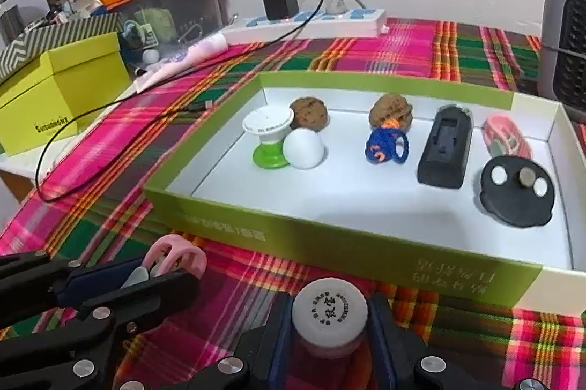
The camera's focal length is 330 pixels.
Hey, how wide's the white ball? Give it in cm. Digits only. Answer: 3
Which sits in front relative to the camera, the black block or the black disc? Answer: black disc
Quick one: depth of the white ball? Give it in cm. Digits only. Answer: 20
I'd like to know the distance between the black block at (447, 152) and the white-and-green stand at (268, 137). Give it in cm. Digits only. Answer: 11
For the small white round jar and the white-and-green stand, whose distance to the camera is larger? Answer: white-and-green stand
